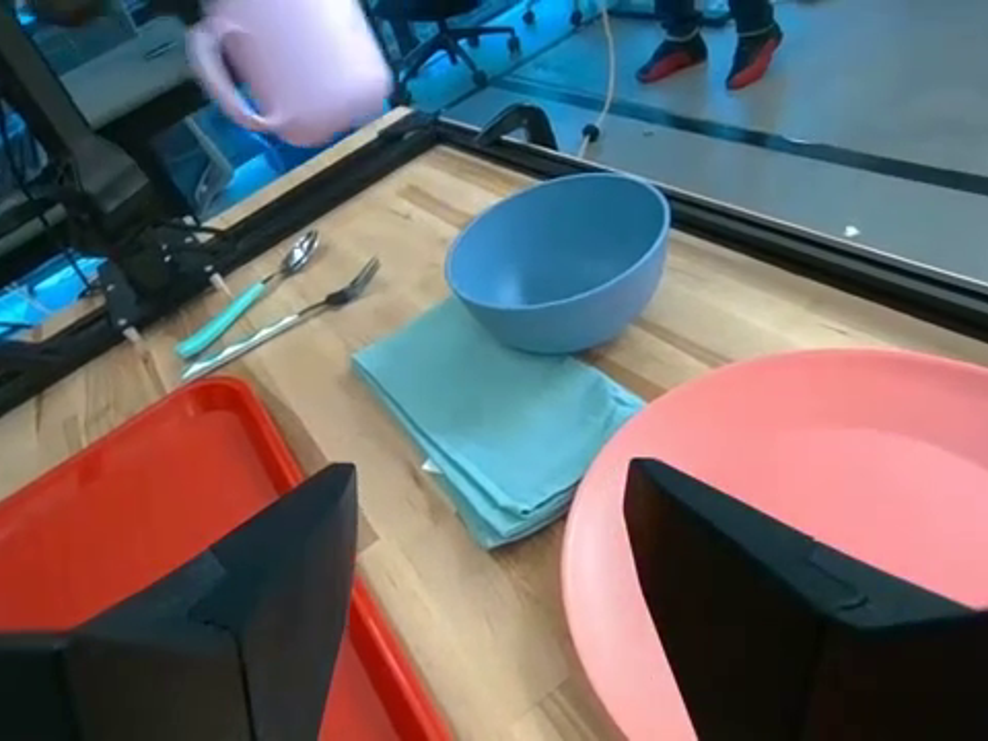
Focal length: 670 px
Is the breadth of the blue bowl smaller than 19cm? yes
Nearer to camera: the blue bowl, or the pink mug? In the depth comparison of the blue bowl and the pink mug, the closer one is the pink mug.
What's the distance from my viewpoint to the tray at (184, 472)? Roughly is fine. From where the picture was taken, the tray at (184, 472) is about 51cm away.
